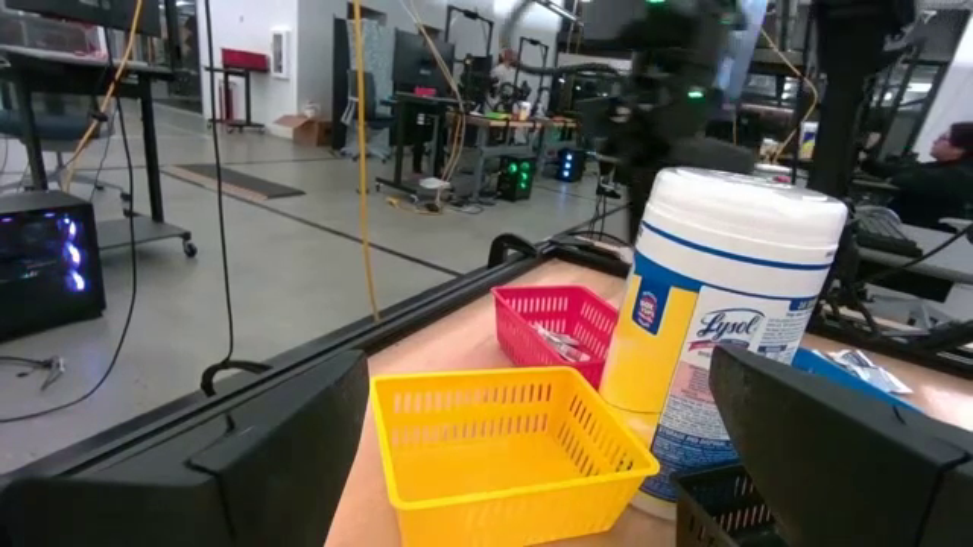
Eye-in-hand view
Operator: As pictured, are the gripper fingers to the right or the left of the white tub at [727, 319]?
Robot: Left.
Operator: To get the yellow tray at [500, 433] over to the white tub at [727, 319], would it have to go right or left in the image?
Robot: Right.
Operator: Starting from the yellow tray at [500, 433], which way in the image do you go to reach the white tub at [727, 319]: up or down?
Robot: Up.
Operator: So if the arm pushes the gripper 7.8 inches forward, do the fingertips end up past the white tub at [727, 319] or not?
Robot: Yes.
